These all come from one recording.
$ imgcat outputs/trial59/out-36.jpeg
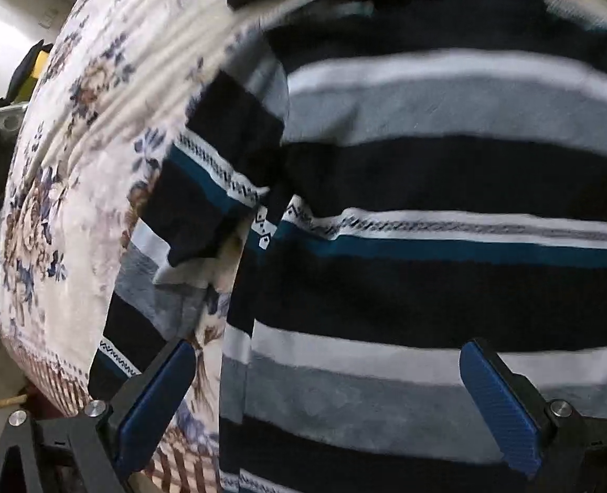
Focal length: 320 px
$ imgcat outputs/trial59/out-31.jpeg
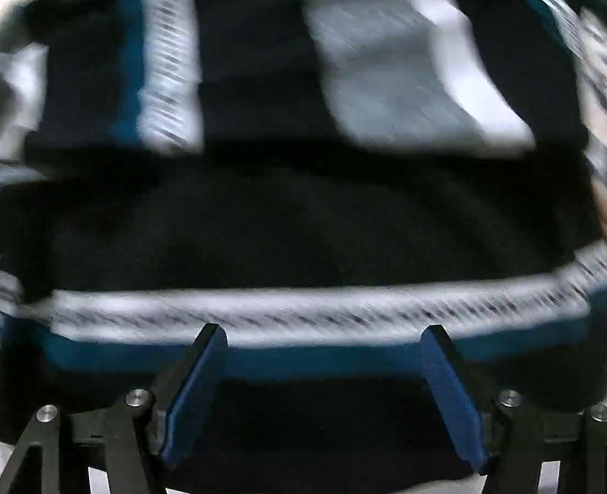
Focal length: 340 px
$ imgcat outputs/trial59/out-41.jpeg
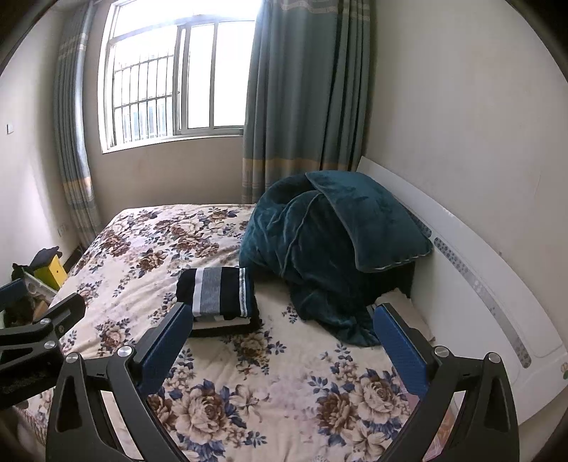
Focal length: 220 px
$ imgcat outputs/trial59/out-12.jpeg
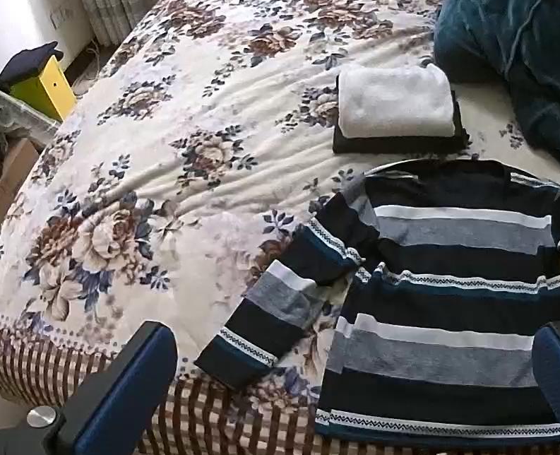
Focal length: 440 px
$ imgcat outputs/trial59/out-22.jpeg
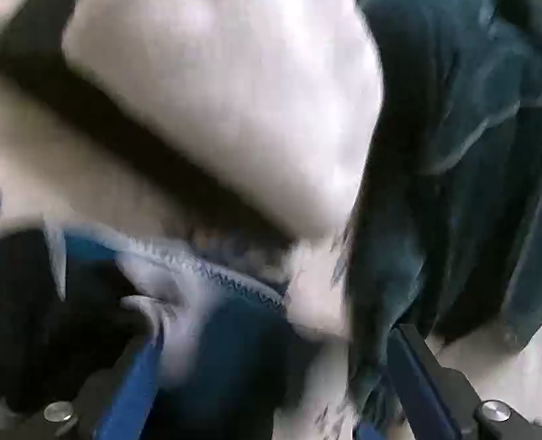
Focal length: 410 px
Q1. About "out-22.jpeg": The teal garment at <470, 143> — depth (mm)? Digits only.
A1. 463

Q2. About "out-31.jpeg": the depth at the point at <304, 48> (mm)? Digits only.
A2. 177

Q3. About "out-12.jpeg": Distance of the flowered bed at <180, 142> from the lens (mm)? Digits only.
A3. 1029

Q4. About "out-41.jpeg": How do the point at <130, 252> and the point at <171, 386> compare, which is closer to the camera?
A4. point at <171, 386>

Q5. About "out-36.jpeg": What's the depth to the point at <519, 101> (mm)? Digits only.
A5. 185

